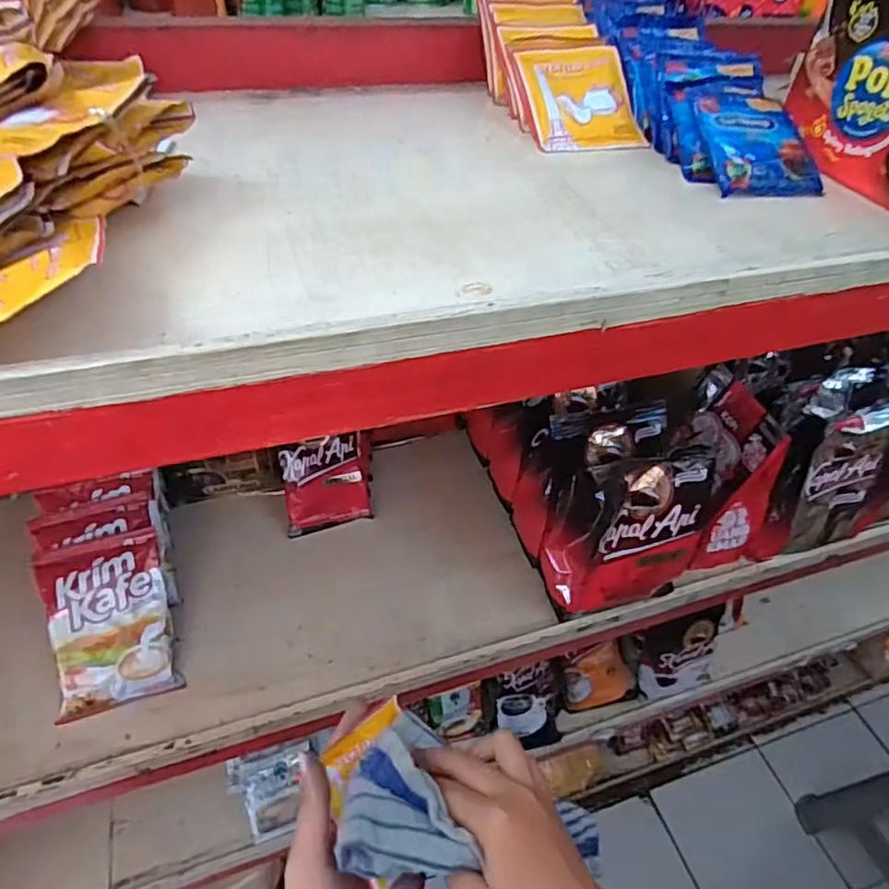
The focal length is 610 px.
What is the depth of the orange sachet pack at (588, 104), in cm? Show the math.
Endpoints: (511, 57), (647, 145)
Actual size: about 13.5 cm
Size in pixels = sqrt((647 - 511)^2 + (145 - 57)^2) = 162 px
Distance from the camera = focal length * actual size / size in pixels = 610 * 13.5 / 162 = 50.8 cm
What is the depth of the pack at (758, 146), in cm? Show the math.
Endpoints: (695, 100), (822, 194)
Actual size: about 12.0 cm
Size in pixels = sqrt((822 - 695)^2 + (194 - 100)^2) = 158 px
Distance from the camera = focal length * actual size / size in pixels = 610 * 12.0 / 158 = 46.3 cm
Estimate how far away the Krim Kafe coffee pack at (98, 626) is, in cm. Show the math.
Endpoints: (96, 540), (120, 705)
Actual size: about 15.1 cm
Size in pixels = sqrt((120 - 96)^2 + (705 - 540)^2) = 167 px
Distance from the camera = focal length * actual size / size in pixels = 610 * 15.1 / 167 = 55.2 cm
